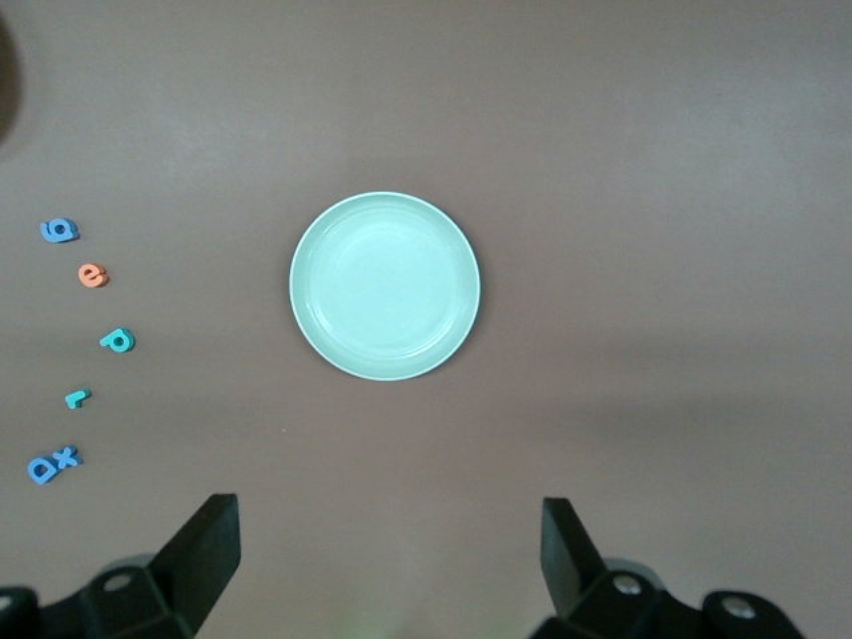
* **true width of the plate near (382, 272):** 198 mm.
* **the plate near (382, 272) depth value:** 554 mm.
